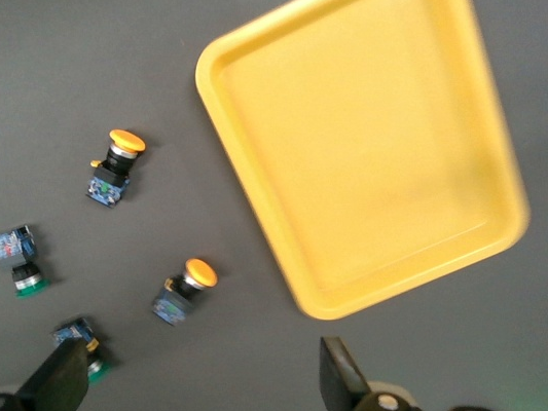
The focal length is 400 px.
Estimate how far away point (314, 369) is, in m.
0.516
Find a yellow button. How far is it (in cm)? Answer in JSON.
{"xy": [129, 142], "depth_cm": 40.7}
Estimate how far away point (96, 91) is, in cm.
41.9
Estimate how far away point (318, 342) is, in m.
0.504
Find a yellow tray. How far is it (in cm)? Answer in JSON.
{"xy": [350, 101], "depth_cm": 42.0}
